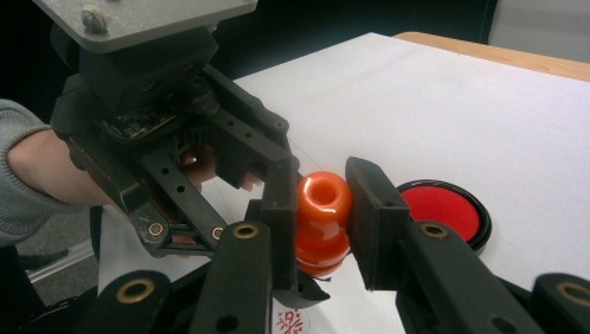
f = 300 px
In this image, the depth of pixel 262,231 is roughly 2.5 in.
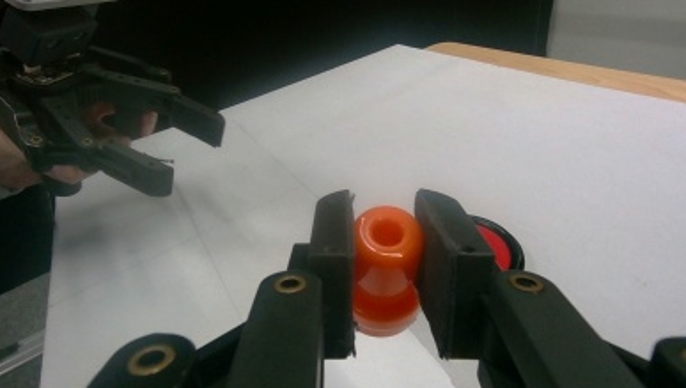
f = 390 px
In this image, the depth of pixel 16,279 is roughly 44.5 in.
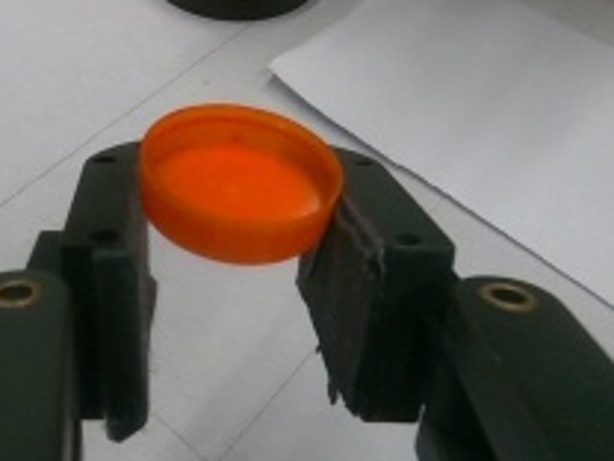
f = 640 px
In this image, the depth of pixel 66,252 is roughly 3.0 in.
